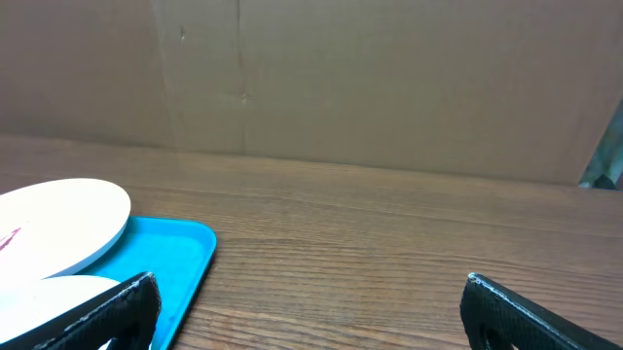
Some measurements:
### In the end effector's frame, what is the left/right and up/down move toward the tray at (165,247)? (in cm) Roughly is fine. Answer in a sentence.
It's 17cm left and 17cm down in the gripper's frame.

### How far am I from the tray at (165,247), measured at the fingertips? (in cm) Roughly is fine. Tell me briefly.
roughly 33cm

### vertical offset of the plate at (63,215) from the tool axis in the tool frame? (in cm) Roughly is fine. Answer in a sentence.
Move the gripper 14cm down.

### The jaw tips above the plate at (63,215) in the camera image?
No.

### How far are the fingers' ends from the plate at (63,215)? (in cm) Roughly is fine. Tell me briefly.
43cm in a straight line.

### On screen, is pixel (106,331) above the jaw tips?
No.

